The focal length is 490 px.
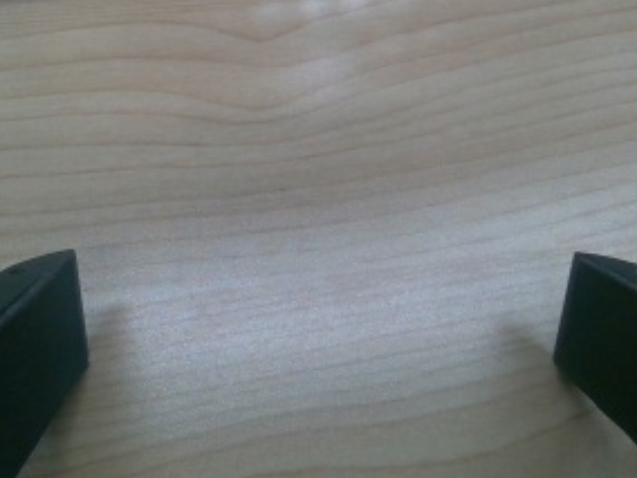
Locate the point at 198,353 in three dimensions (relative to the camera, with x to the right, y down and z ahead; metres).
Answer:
(-0.024, 0.023, 0.096)

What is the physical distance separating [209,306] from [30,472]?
0.145 feet

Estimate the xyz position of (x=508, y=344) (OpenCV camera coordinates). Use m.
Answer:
(0.038, 0.021, 0.102)

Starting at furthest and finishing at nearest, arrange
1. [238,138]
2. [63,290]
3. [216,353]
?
[238,138], [216,353], [63,290]

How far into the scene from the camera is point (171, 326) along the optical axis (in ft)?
0.321

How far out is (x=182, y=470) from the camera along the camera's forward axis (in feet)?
0.283

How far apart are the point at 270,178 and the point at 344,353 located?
0.146ft

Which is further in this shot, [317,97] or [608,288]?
[317,97]

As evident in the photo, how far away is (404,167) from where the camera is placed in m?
0.120

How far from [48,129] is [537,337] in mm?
123

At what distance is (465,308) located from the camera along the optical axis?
0.105m

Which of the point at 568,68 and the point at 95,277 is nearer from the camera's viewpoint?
the point at 95,277

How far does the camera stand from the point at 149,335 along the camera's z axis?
9.7 cm

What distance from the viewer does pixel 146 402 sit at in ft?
0.298

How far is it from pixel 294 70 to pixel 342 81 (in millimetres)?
13

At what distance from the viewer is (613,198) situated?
0.393 feet

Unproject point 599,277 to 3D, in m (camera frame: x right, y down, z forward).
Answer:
(0.043, 0.006, 0.079)

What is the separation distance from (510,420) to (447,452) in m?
0.014

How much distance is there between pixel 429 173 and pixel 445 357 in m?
0.044

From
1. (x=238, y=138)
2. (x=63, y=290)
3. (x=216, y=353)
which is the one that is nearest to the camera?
(x=63, y=290)

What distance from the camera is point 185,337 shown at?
9.7 centimetres

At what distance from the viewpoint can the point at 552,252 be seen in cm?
11.2
